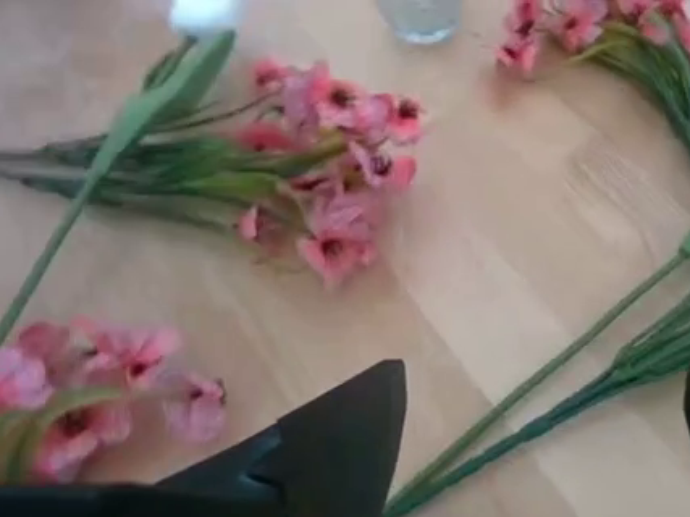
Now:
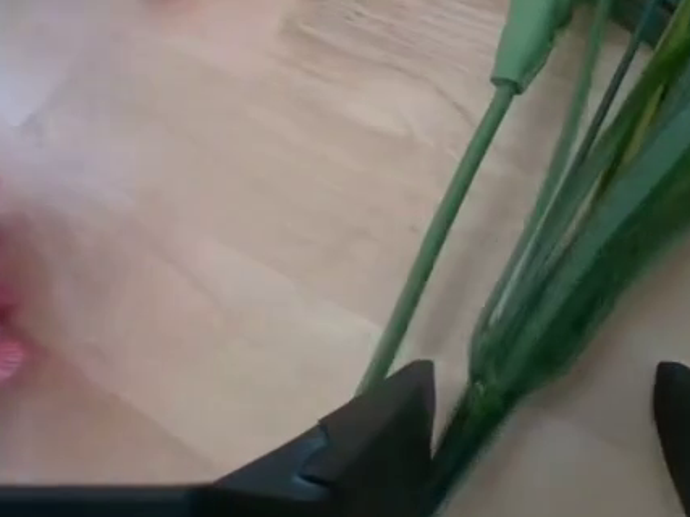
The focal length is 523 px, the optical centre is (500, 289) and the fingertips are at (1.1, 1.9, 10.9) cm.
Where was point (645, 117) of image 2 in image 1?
out of view
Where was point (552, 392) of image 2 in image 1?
[643, 395]
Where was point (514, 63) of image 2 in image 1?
out of view
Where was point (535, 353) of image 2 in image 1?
[647, 369]
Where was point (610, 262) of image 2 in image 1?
out of view
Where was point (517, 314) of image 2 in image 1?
[645, 349]
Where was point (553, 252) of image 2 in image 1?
[673, 332]
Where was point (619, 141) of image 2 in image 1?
out of view
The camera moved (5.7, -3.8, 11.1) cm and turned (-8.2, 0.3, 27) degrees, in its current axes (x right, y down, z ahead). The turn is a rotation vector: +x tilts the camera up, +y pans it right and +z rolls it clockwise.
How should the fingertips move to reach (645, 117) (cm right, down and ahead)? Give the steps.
In image 1: out of view, so can't triangulate
Estimated depth ≈ 10.1 cm
Right of the camera = (x − centre x) × depth / focal length = (645 − 500) × 10.1 / 523 = 2.8 cm
Down from the camera = (y − centre y) × depth / focal length = (117 − 289) × 10.1 / 523 = -3.3 cm
From the fingertips = (right, down, depth) − fingertips = (2.8, -3.3, 10.1) − (1.1, 1.9, 10.9) = (1.7, -5.2, -0.8) cm
Between the fingers? no
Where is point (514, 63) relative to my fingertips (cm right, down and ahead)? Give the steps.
In image 1: out of view, so can't triangulate
Estimated depth ≈ 11.9 cm
Right of the camera = (x − centre x) × depth / focal length = (514 − 500) × 11.9 / 523 = 0.3 cm
Down from the camera = (y − centre y) × depth / focal length = (63 − 289) × 11.9 / 523 = -5.1 cm
From the fingertips = (right, down, depth) − fingertips = (0.3, -5.1, 11.9) − (1.1, 1.9, 10.9) = (-0.8, -7.0, 1.0) cm
Between the fingers? no
